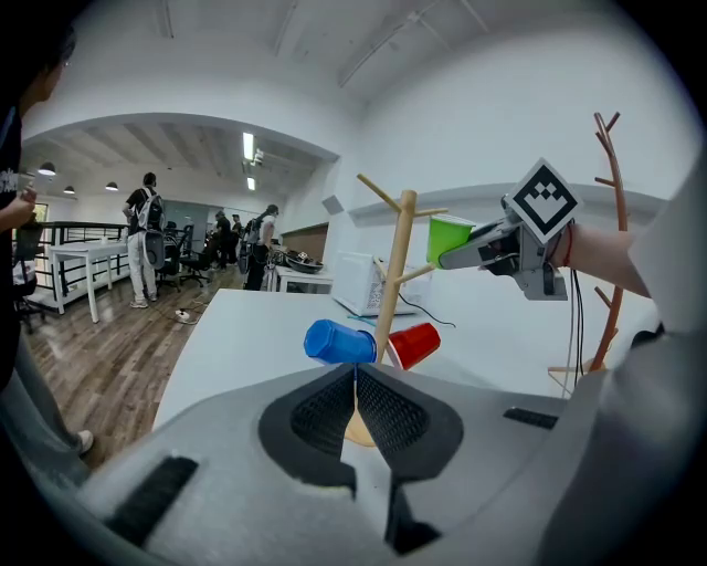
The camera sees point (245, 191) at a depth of 453.2 centimeters.
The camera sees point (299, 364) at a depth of 32.3 centimeters.
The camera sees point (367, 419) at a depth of 8.9 centimeters.
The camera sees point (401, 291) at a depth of 68.2 centimeters.
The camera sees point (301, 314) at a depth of 59.2 centimeters.
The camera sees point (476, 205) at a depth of 79.6 centimeters.
